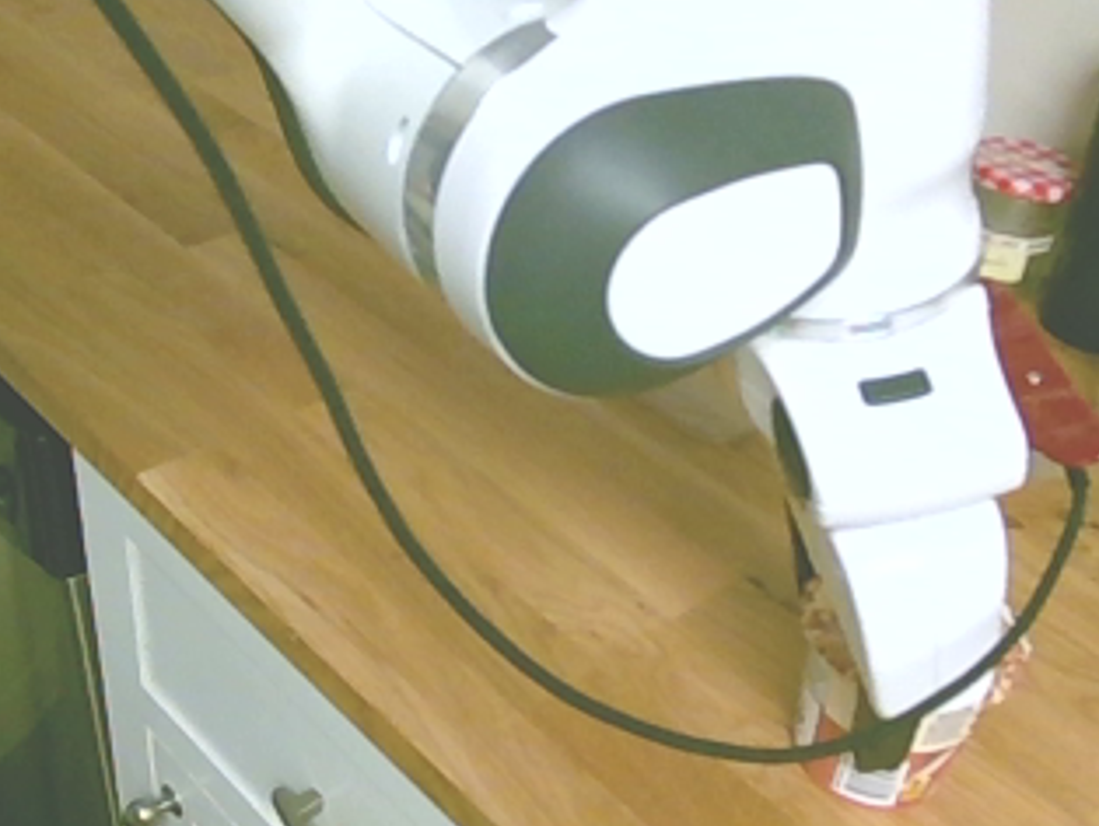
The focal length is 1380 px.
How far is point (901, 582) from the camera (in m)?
0.410
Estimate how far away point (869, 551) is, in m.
0.409
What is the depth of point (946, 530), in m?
0.408
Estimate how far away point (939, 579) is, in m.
0.409
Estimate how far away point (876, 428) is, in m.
0.403
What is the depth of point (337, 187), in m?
0.425
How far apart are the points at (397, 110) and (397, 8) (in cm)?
3.9
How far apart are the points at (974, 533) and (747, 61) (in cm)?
15.7
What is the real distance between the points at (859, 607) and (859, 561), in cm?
1.5
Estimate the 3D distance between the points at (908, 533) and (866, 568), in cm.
1.6
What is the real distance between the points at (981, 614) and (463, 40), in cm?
22.6
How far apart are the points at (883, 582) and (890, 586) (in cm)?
0.2
